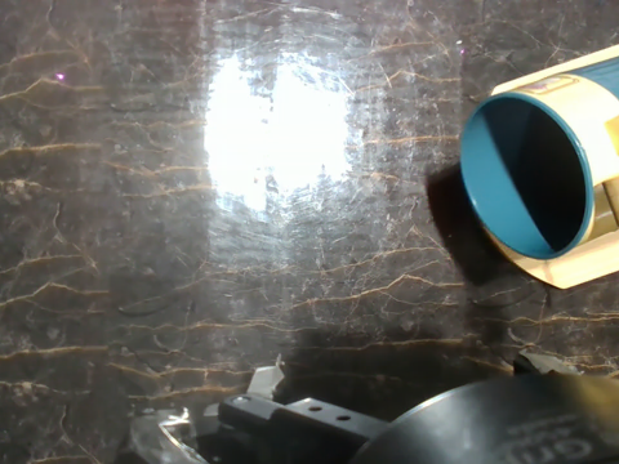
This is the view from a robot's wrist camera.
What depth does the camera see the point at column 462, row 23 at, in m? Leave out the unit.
0.42
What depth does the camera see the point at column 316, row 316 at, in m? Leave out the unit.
0.42
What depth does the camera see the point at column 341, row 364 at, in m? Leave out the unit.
0.42
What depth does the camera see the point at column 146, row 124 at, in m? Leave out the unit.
0.42
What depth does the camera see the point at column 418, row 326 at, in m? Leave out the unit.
0.42
